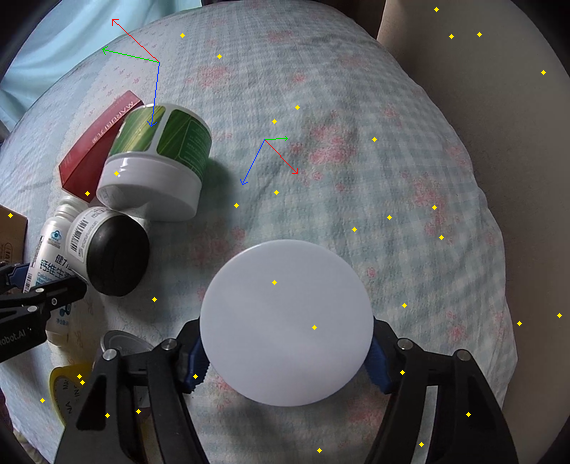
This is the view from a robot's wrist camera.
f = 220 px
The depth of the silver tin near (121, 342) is 4.3 inches.
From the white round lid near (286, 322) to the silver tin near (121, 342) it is 5.0 inches.
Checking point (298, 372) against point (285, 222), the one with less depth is point (298, 372).
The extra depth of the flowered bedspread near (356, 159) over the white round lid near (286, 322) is 3.1 inches.
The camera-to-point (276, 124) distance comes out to 6.2 inches.
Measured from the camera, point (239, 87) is 6.7 inches away.
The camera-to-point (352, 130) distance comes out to 6.2 inches.
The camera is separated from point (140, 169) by 3.4 inches.
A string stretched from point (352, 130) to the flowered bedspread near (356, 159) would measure 1.2 inches.
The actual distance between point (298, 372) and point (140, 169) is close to 4.5 inches.
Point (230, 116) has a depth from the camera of 6.4 inches.
